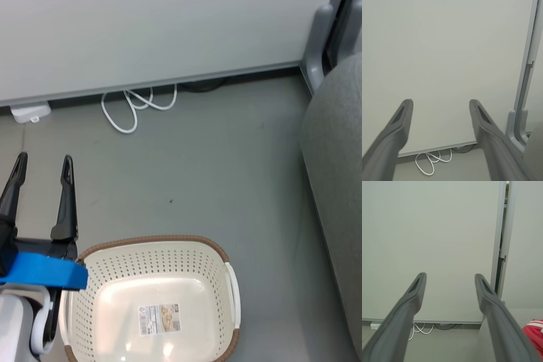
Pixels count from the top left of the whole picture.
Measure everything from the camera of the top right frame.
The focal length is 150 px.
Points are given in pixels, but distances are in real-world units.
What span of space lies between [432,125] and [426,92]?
17.8 centimetres

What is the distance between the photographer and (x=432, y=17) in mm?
554

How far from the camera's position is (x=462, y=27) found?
0.598 m

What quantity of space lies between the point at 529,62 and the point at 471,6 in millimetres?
406

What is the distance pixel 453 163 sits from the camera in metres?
0.762

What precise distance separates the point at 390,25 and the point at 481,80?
0.445 m

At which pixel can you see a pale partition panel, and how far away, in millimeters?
[403, 49], 560 millimeters

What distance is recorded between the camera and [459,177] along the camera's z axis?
0.687 metres

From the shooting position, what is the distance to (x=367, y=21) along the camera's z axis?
0.496m

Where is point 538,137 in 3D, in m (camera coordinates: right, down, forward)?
(0.323, 0.176, 0.561)

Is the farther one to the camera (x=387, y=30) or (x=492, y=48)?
(x=492, y=48)

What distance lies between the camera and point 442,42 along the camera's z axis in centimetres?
59.5

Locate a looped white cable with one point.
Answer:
(430, 162)

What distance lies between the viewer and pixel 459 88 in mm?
685

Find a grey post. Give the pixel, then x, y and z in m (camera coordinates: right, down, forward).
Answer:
(529, 64), at (0.386, -0.129, 0.759)

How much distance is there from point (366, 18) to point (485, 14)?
0.449m

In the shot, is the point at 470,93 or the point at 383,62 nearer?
the point at 383,62

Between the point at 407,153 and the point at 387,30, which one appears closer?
the point at 387,30

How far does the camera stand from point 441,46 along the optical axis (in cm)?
59.8

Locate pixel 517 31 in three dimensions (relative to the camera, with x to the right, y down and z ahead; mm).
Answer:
(289, -265, 674)
